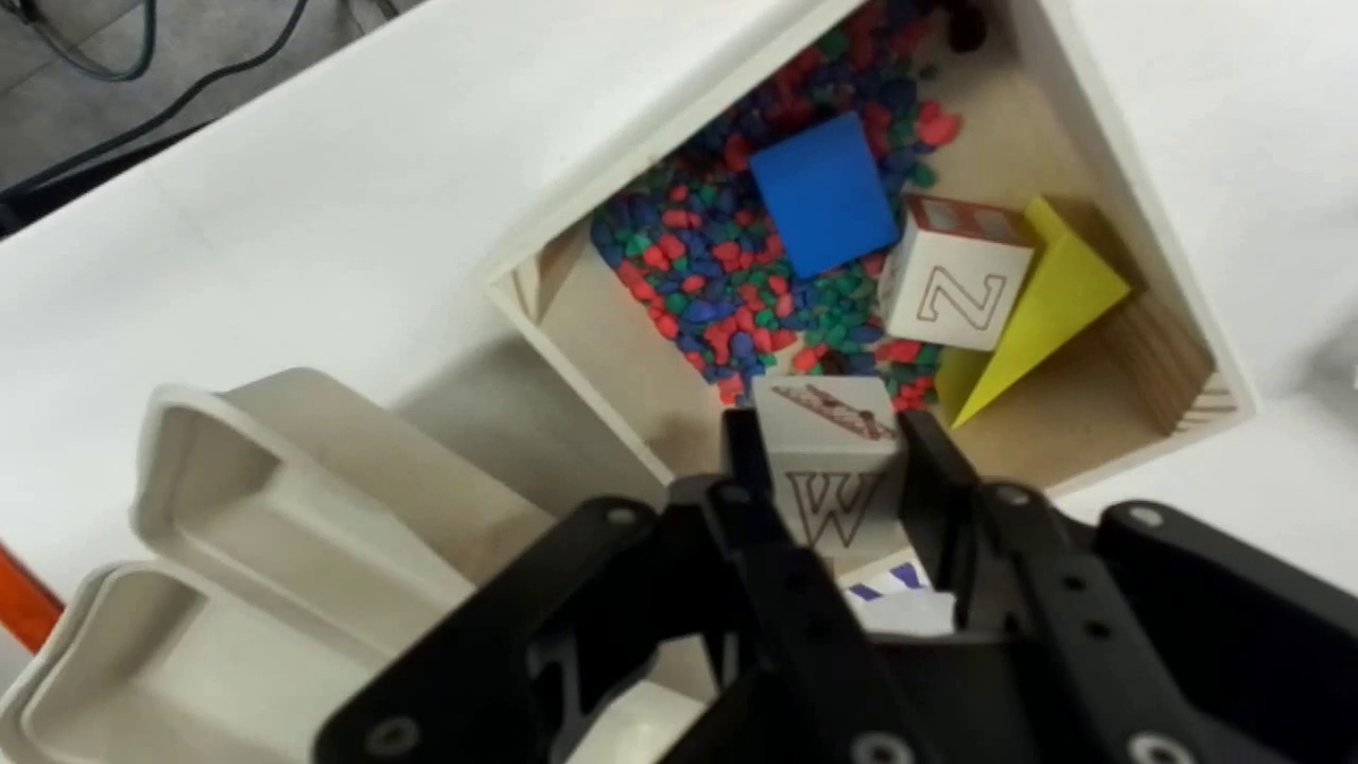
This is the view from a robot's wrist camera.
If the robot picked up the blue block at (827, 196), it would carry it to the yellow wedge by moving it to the right in the frame.
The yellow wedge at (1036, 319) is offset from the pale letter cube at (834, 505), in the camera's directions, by 6 centimetres right, 4 centimetres up and 4 centimetres forward.
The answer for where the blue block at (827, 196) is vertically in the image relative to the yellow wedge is up.
